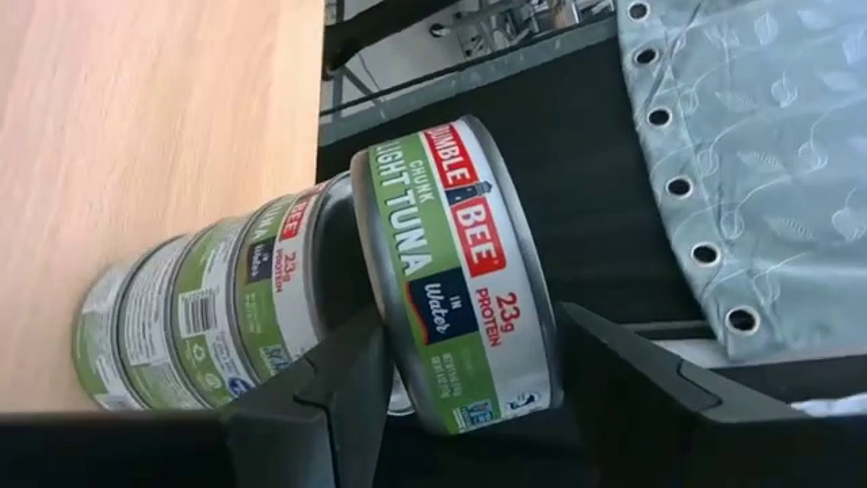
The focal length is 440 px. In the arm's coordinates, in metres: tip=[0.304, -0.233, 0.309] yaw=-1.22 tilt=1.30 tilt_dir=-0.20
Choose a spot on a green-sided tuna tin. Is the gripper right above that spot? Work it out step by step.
Green-sided tuna tin: pixel (454, 271)
Spot straight below the gripper: (94, 404)
Gap right in the image ≈ -0.023 m (measured parallel to the ground, though from here the point appears right of the landing spot)
Gap up in the image ≈ 0.000 m
Image right, in the arm's axes = (cos(yaw), sin(yaw)) = (cos(-1.22), sin(-1.22)) = (0.344, -0.939)
Image up, in the arm's axes = (-sin(yaw), cos(yaw)) = (0.939, 0.344)
Move = gap right * image right + gap up * image up = -0.023 * (0.344, -0.939) + 0.000 * (0.939, 0.344) = (-0.008, 0.022) m
Goal = tip + move = (0.304, -0.233) + (-0.008, 0.022) = (0.296, -0.211) m
Length of the move = sqrt((-0.008)^2 + 0.022^2) = 0.023 m
Lined up (within 0.02 m)? 0.023 >= 0.02, so no
